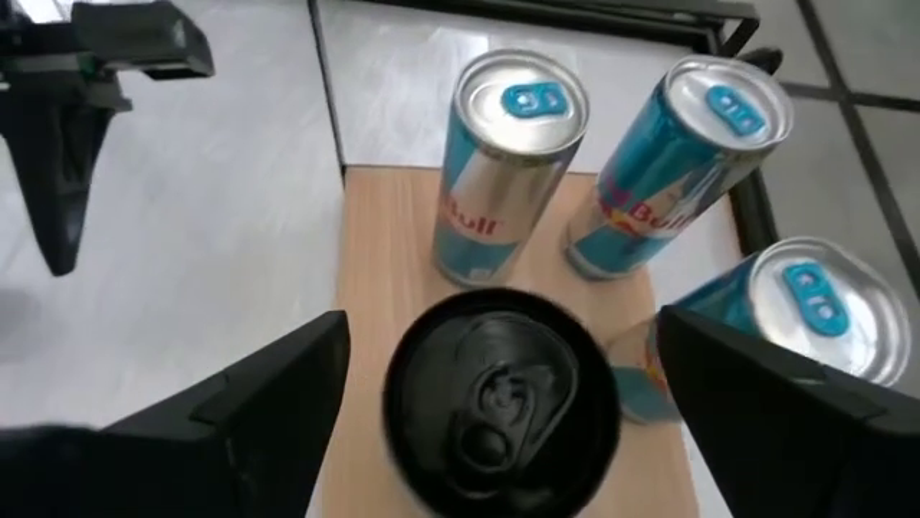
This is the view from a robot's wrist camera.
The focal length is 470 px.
> Is the arm lined up on the wooden board at pixel (391,282), give or take 40 millimeters? (yes/no)
no
> Could you estimate how far the blue-and-silver can at pixel (802,295) is from the fingertips of the gripper? Tell me briefly.
Straight-line range from the fingertips to the blue-and-silver can at pixel (802,295): 110 millimeters.
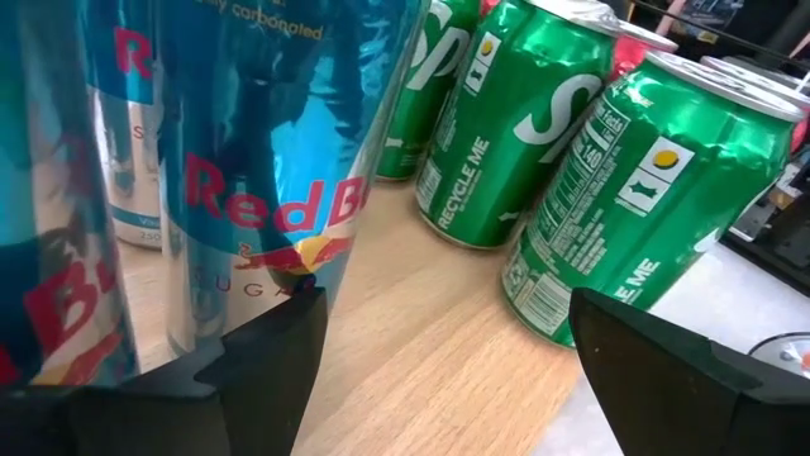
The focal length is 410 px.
> Could you estimate how far the drink can at pixel (282,70) is from the fingertips of the gripper? Tell me briefly.
Straight-line range from the fingertips to the drink can at pixel (282,70): 69 millimeters.
